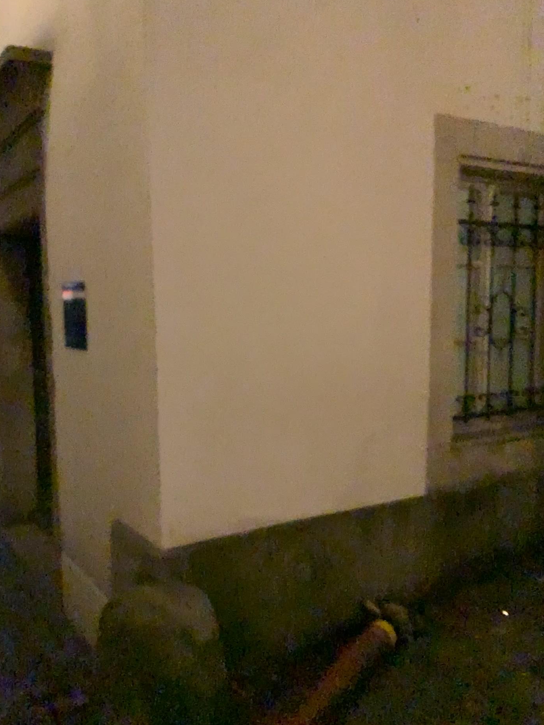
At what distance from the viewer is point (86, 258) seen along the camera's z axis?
2552mm

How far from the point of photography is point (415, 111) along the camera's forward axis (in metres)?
2.46

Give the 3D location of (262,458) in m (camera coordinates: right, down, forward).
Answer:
(-0.03, 0.34, 2.28)

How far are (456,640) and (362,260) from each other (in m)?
1.48

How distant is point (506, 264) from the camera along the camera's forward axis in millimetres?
3098

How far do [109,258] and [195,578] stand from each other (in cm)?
119

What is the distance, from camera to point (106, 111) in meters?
2.25

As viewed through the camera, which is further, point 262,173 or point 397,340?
point 397,340

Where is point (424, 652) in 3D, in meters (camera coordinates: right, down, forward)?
(0.56, 1.07, 2.36)

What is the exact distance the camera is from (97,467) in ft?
8.50

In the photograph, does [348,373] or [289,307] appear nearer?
[289,307]

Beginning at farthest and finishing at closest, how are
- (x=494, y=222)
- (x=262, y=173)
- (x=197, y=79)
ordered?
(x=494, y=222) → (x=262, y=173) → (x=197, y=79)

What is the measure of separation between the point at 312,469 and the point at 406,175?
1.20m

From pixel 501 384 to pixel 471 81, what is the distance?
1443 millimetres

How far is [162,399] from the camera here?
6.77ft

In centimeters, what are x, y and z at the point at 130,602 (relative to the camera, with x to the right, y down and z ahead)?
(-44, 74, 197)

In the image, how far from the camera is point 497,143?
2707 mm

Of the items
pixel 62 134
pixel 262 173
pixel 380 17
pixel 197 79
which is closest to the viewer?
pixel 197 79

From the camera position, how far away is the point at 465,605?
8.67 feet

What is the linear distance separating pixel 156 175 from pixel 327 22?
86 cm

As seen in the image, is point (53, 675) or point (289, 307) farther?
point (53, 675)

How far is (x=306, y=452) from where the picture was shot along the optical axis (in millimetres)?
2366

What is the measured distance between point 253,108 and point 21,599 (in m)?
2.62
